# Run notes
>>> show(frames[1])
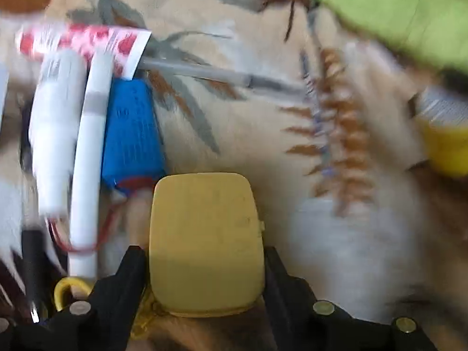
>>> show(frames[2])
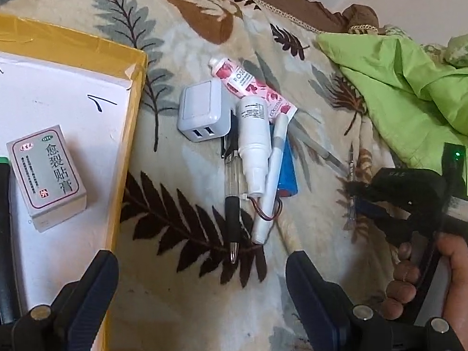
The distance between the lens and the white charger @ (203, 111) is 22.0 cm.
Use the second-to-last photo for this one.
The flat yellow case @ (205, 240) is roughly 4.3 cm across.
